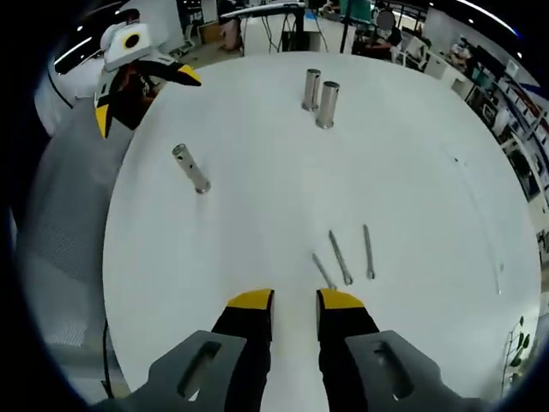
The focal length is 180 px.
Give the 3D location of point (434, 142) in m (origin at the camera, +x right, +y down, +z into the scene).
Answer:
(0.266, -0.120, 0.226)

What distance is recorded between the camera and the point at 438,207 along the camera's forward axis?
17.1 cm

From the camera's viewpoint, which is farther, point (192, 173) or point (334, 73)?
point (334, 73)

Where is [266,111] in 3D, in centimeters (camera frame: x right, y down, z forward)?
(-2.8, -14.6, 24.0)

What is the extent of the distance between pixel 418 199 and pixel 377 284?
11.6cm

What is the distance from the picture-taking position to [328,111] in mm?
199

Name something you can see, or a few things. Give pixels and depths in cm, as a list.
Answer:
- cotter pins (340, 257): 15.0 cm

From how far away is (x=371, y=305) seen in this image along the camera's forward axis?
13.1 cm

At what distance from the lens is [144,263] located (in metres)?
0.14

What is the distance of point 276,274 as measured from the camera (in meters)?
0.15

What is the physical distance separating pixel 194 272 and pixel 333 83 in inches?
9.81

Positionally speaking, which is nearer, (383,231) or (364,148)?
(383,231)

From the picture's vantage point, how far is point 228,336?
6.1 cm

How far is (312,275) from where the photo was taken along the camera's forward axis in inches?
5.72

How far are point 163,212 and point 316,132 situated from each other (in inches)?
8.30

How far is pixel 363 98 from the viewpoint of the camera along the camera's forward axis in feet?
0.87

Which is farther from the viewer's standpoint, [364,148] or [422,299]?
[364,148]

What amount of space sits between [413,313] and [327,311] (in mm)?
121
